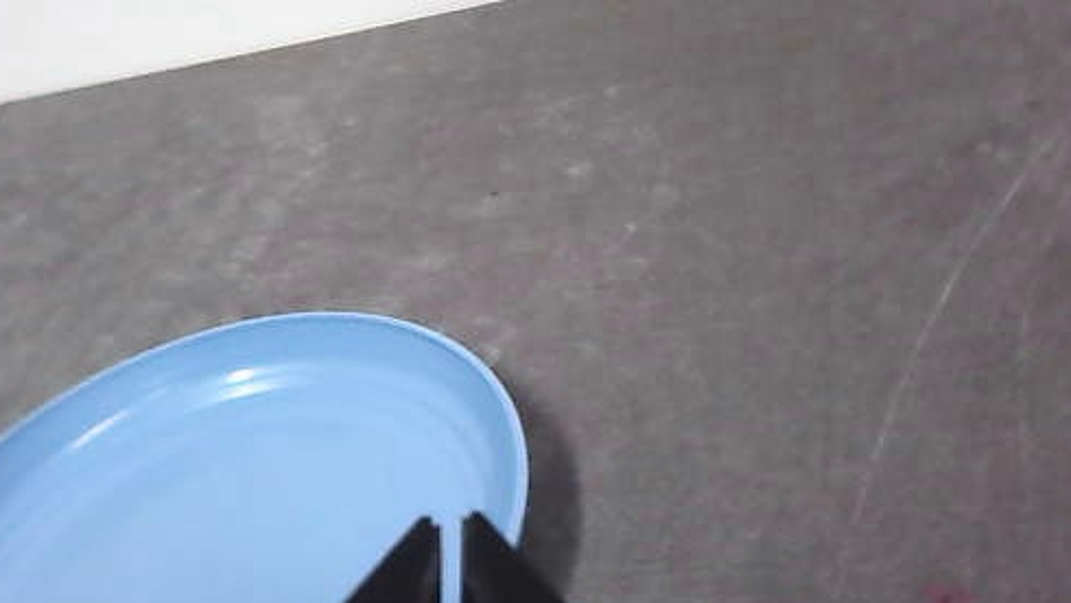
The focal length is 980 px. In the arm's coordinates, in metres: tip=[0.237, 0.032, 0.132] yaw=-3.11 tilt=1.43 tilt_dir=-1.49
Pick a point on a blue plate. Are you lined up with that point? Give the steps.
Blue plate: at (169, 580)
Spot straight below the gripper: below the picture
Offset right in the picture ~ -0.121 m
Offset up in the picture ~ 0.127 m
Picture right, in the arm's axes = (cos(yaw), sin(yaw)) = (cos(-3.11), sin(-3.11)) = (-1.000, -0.032)
Picture up, in the arm's axes = (-sin(yaw), cos(yaw)) = (0.032, -1.000)
Move = offset right * picture right + offset up * picture up = -0.121 * (-1.000, -0.032) + 0.127 * (0.032, -1.000) = (0.125, -0.123) m
Goal = tip + move = (0.237, 0.032) + (0.125, -0.123) = (0.362, -0.091) m
Length of the move = sqrt(0.125**2 + (-0.123)**2) = 0.175 m
Lined up (within 0.02 m)? 0.175 >= 0.02, so no
